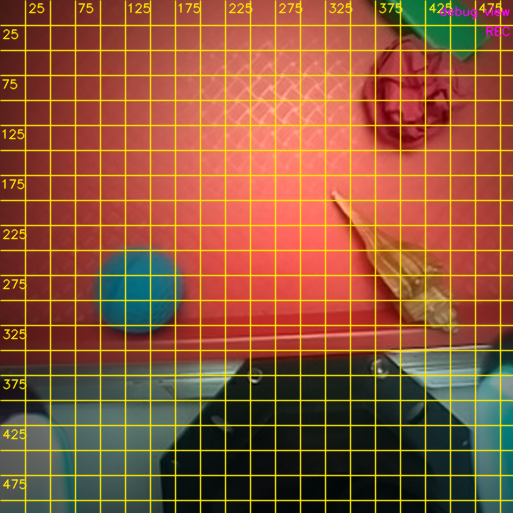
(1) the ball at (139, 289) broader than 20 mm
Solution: yes
